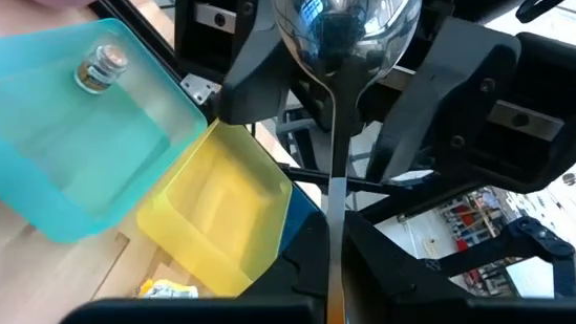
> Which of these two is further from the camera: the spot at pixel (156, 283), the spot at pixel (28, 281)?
The spot at pixel (156, 283).
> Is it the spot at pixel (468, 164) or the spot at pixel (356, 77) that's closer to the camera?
The spot at pixel (356, 77).
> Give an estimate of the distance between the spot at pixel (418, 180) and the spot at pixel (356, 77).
About 61.2 cm.
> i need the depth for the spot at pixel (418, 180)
About 65.5 cm.
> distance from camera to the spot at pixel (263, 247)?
About 52.5 cm.
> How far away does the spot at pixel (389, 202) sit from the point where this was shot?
About 68.7 cm.
